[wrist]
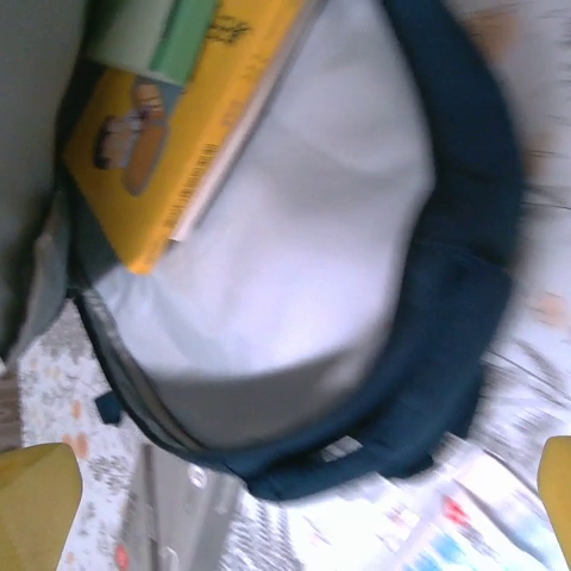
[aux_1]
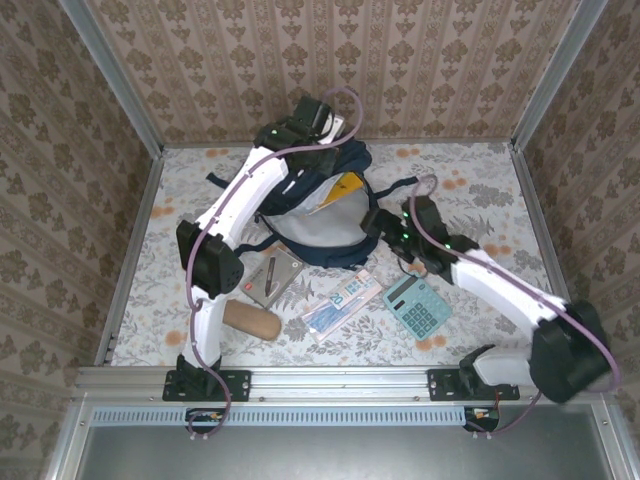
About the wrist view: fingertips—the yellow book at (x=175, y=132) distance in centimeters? The gap is 23.7cm.
